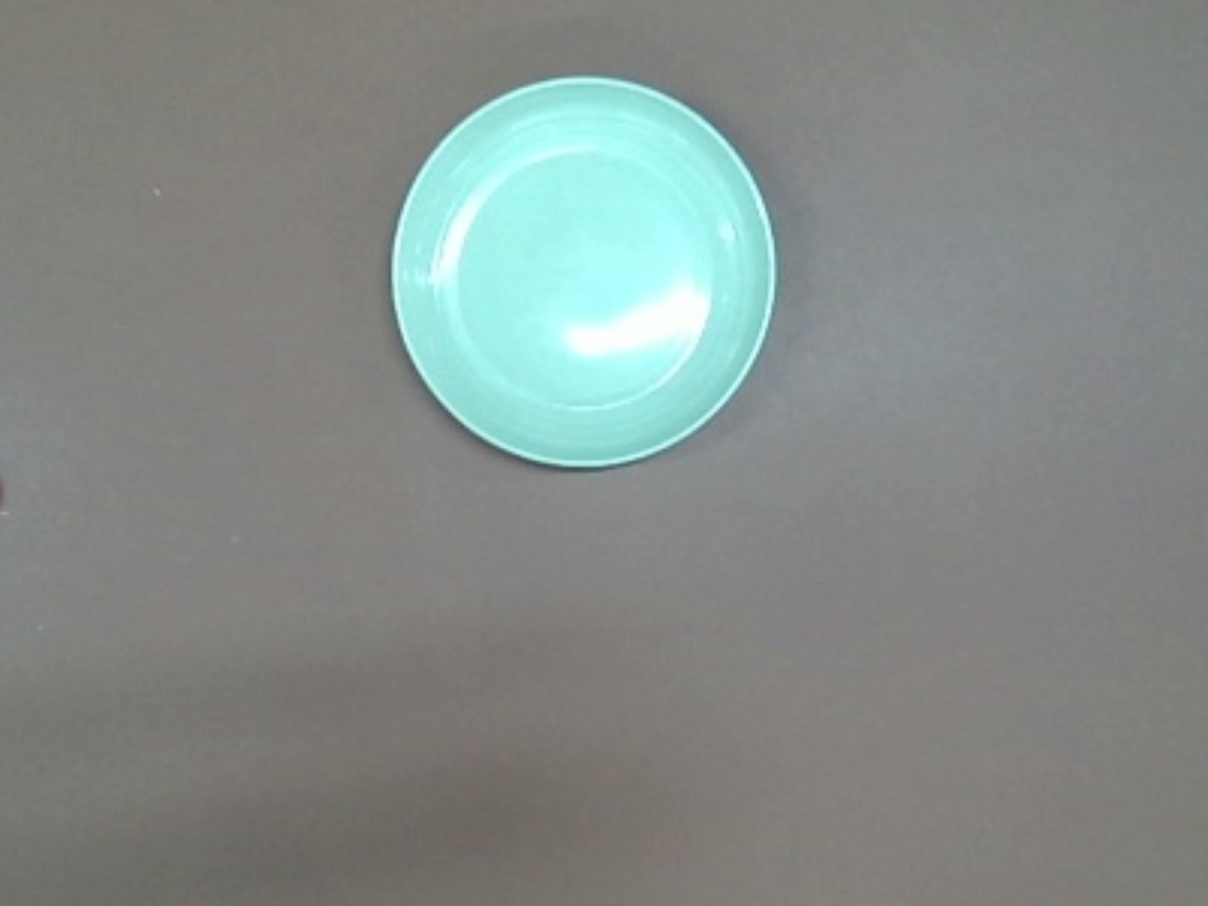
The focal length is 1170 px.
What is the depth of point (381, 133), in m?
0.619
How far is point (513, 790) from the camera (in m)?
0.653
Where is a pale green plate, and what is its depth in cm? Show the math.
Pixel: (585, 257)
Edge pixels: (582, 79), (582, 465)
Apparent size = 465 - 79 = 386 px
Actual size ≈ 19.7 cm
Distance from the camera = focal length × actual size / apparent size = 1170 × 19.7 / 386 = 59.7 cm
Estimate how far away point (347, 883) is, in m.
0.661
